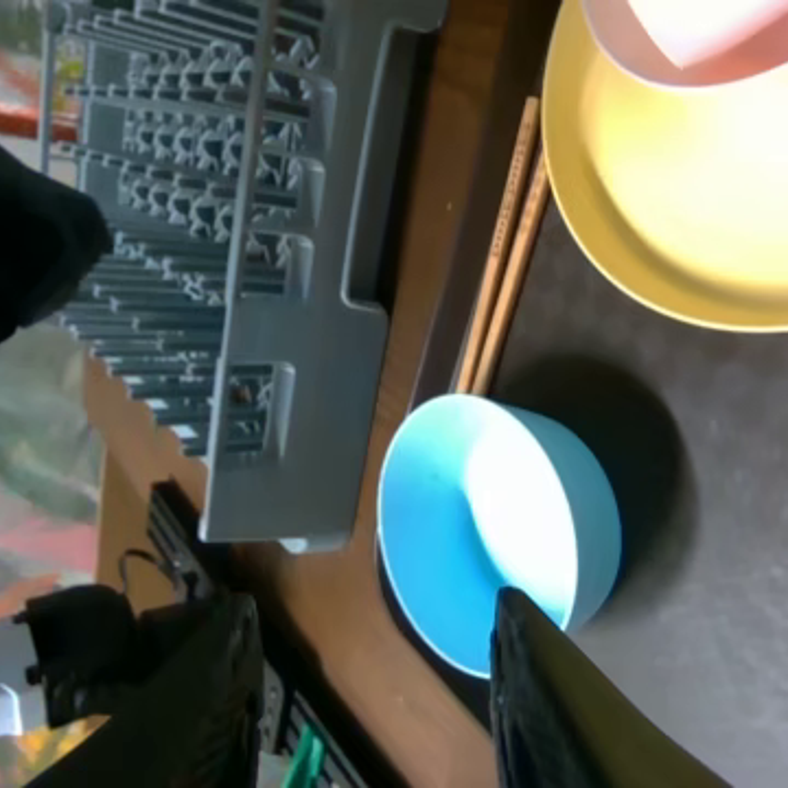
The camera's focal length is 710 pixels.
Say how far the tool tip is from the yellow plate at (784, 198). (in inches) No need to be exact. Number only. 9
